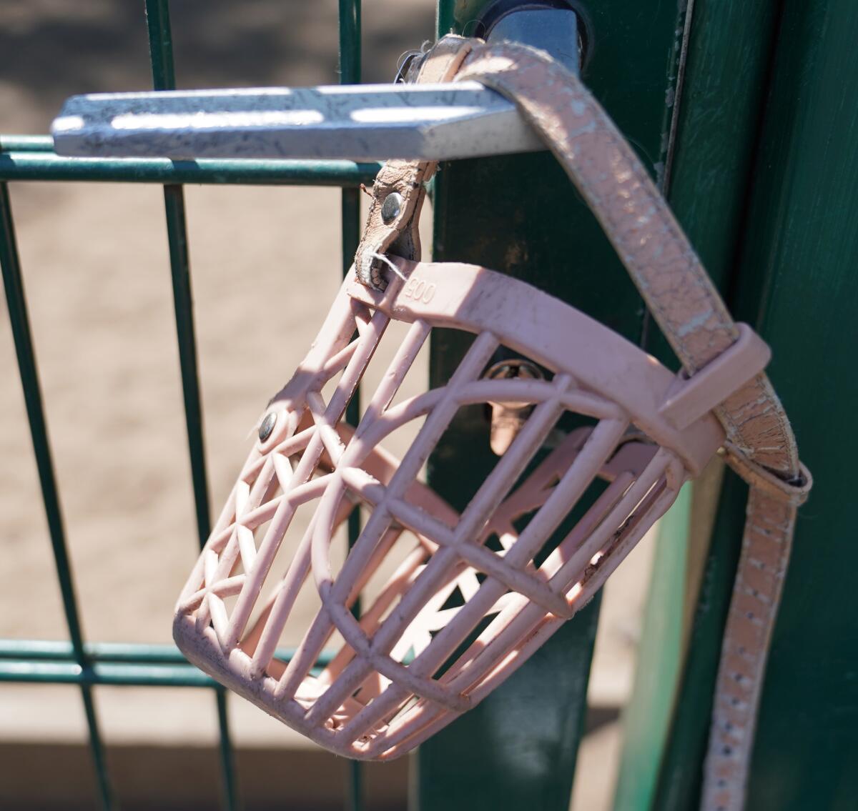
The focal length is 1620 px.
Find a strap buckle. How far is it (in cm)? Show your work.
Location: (768, 477)
Edge pixels: (719, 453), (807, 494)
Span in pixels = √((807 - 719)² + (494 - 453)²) = 97 px
Real span ≈ 2.4 cm
Distance = focal length · real span / span in pixels = 1620 · 2.4 / 97 = 40.1 cm
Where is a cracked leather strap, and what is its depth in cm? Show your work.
Location: (406, 180)
Edge pixels: (370, 286), (454, 36)
Span in pixels = √((454 - 370)² + (286 - 36)²) = 264 px
Real span ≈ 6.3 cm
Distance = focal length · real span / span in pixels = 1620 · 6.3 / 264 = 38.7 cm
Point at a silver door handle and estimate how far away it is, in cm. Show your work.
Location: (317, 116)
Edge pixels: (56, 141), (575, 68)
Span in pixels = √((575 - 56)² + (141 - 68)²) = 524 px
Real span ≈ 11.2 cm
Distance = focal length · real span / span in pixels = 1620 · 11.2 / 524 = 34.6 cm
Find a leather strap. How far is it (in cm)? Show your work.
Location: (686, 338)
Edge pixels: (536, 50), (741, 806)
Span in pixels = √((741 - 536)² + (806 - 50)²) = 783 px
Real span ≈ 17.3 cm
Distance = focal length · real span / span in pixels = 1620 · 17.3 / 783 = 35.8 cm
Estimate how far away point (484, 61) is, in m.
0.357
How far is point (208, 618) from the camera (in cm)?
40.4
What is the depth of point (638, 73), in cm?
40.7
